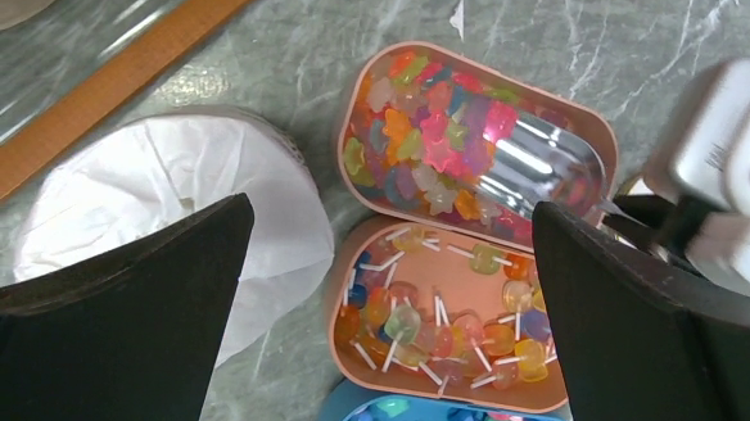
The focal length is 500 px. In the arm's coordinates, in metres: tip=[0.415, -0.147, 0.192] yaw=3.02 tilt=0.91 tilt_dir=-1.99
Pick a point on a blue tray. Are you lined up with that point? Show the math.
Blue tray: at (427, 416)
Spot straight below the gripper: (302, 171)
Offset right in the image ≈ 0.086 m
Offset up in the image ≈ -0.172 m
Image right, in the arm's axes = (cos(yaw), sin(yaw)) = (cos(3.02), sin(3.02)) = (-0.993, 0.121)
Image up, in the arm's axes = (-sin(yaw), cos(yaw)) = (-0.121, -0.993)
Move = offset right × image right + offset up × image up = 0.086 × (-0.993, 0.121) + (-0.172) × (-0.121, -0.993) = (-0.065, 0.181) m
New position = tip + move = (0.415, -0.147) + (-0.065, 0.181) = (0.350, 0.034) m
Length of the move = √((-0.065)² + 0.181²) = 0.192 m
Lined up (within 0.02 m)? 0.192 ≥ 0.02, so no
